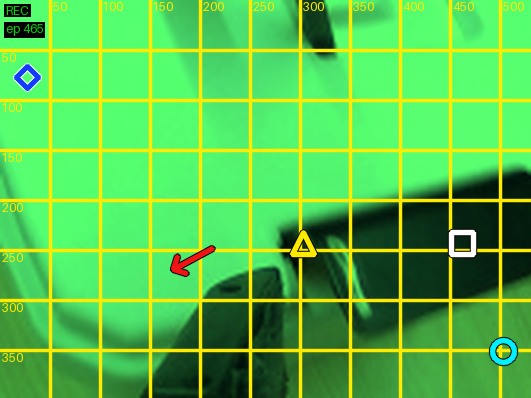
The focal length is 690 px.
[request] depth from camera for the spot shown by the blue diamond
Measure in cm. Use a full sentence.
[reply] Relative to the camera, the spot shown by the blue diamond sits at a depth of 17.2 cm.
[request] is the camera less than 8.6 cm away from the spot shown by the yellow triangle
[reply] No.
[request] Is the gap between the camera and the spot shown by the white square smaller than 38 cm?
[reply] Yes.
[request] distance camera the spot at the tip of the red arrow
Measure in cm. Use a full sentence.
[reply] The distance between the camera and the spot at the tip of the red arrow comes out to 15.4 cm.
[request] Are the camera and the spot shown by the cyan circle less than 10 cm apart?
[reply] No.
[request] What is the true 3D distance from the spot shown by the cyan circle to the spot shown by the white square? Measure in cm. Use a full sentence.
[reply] The segment joining the spot shown by the cyan circle and the spot shown by the white square has a length of 19.9 cm.
